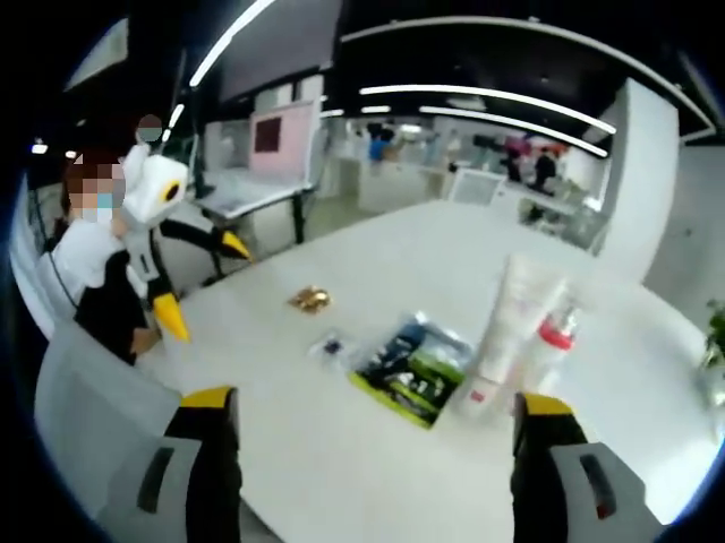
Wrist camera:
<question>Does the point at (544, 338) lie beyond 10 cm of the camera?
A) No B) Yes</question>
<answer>B)</answer>
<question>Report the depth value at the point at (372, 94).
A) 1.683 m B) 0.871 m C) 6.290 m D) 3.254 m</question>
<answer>D)</answer>
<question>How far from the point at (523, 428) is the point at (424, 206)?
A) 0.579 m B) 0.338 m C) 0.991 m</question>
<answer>C)</answer>
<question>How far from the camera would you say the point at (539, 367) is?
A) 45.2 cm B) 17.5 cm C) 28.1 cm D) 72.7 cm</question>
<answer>B)</answer>
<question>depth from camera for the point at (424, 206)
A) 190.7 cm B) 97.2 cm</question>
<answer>B)</answer>
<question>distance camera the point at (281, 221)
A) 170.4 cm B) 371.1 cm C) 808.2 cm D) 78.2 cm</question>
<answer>A)</answer>
